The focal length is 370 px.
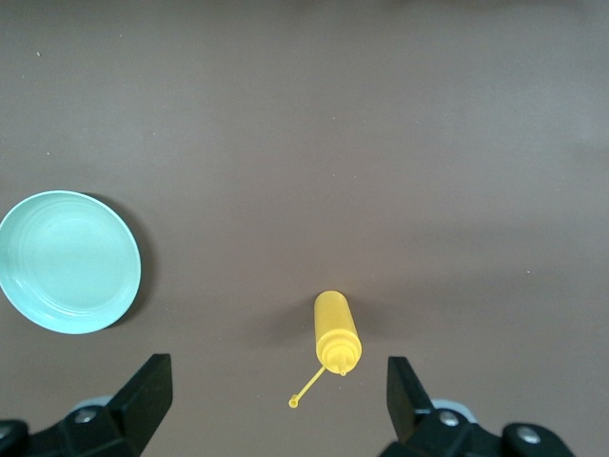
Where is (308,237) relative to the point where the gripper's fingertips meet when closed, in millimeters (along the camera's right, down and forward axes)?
(13, -50, 342)

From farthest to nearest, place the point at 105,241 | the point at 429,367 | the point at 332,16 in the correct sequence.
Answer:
the point at 429,367, the point at 105,241, the point at 332,16

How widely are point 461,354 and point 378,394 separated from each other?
0.135m

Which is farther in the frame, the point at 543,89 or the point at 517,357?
the point at 517,357

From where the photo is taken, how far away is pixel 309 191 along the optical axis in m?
0.495

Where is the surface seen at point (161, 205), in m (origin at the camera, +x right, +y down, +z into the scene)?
(-0.199, -0.034, 0.501)

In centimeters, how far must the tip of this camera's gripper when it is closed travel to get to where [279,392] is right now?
42.4

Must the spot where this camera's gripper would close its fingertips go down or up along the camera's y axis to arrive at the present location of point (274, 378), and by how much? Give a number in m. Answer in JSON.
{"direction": "down", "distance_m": 0.159}

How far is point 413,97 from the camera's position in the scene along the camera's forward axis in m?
0.474

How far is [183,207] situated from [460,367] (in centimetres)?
45.8

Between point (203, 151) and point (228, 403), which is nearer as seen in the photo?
point (203, 151)

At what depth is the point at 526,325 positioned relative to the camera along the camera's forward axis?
52.3 centimetres

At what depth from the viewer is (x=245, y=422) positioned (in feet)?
1.819

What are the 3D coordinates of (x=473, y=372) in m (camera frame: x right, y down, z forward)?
(0.244, 0.209, 0.536)

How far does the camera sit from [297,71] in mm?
471

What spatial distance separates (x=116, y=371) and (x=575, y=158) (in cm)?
71.2

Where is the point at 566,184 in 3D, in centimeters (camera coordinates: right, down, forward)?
(34.9, -6.2, 49.0)

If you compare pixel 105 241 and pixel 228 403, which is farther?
pixel 228 403

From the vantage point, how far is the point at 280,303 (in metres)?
0.522

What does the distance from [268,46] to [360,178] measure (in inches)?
8.09

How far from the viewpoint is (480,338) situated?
526mm

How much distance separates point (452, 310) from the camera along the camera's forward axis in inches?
20.45

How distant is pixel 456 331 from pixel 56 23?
0.674 meters

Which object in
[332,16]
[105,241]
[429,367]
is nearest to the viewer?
[332,16]

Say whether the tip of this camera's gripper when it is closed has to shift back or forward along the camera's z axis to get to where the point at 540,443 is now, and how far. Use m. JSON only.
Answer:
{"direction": "back", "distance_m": 0.073}

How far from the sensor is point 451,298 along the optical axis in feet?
1.694

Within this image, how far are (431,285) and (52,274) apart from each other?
53.1cm
